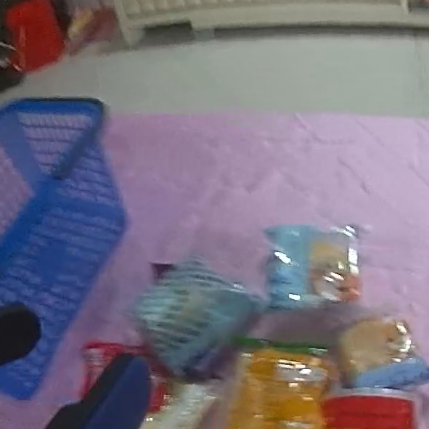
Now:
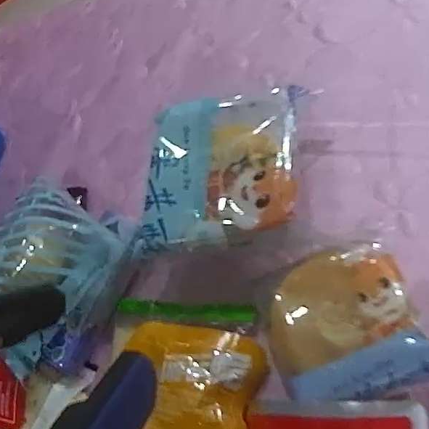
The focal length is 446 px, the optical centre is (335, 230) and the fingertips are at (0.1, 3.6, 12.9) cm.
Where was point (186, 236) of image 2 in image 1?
[295, 302]
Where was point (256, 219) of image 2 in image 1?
[337, 297]
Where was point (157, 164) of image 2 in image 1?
[276, 260]
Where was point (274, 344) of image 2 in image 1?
[340, 362]
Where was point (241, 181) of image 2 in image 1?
[329, 276]
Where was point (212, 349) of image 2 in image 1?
[305, 364]
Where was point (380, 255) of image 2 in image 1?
[400, 321]
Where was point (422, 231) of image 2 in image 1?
[421, 313]
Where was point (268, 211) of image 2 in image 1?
[345, 293]
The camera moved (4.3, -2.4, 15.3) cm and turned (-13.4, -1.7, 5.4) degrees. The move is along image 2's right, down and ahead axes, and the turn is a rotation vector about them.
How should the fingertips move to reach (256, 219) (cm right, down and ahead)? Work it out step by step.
Same point in image 1: (337, 297)
Lens distortion: small
With the camera's turn undone = (337, 297) rotated by (13.4, 1.7, -5.4) degrees = (352, 191)
Parallax in x = 352 − 256 = 96 px
Pixels from centre = 352 − 335 = 17 px
Depth = (focal length × move right − pixels from centre × move ahead) / parallax = (446 × 4.3 − 17 × 15.3) / 96 = (1917.8 − 260.1) / 96 = 1657.7 / 96 = 17.3 cm
Right of the camera = (x − centre x) × depth / focal length = (256 − 335) × 17.3 / 446 = -3.1 cm
Down from the camera = (y − centre y) × depth / focal length = (219 − 230) × 17.3 / 446 = -0.4 cm
From the fingertips = (right, down, depth) − fingertips = (-3.1, -0.4, 17.3) − (0.1, 3.6, 12.9) = (-3.2, -4.0, 4.4) cm
Between the fingers? no
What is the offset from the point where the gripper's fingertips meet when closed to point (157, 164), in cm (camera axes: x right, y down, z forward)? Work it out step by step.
Same point in image 1: (276, 260)
Lens distortion: too large to triangulate
Depth ≈ 18.8 cm
Right of the camera ≈ -8.0 cm
Down from the camera ≈ -3.0 cm
From the fingertips = (right, down, depth) − fingertips = (-8.0, -3.0, 18.8) − (0.1, 3.6, 12.9) = (-8.1, -6.6, 5.9) cm
Between the fingers? no
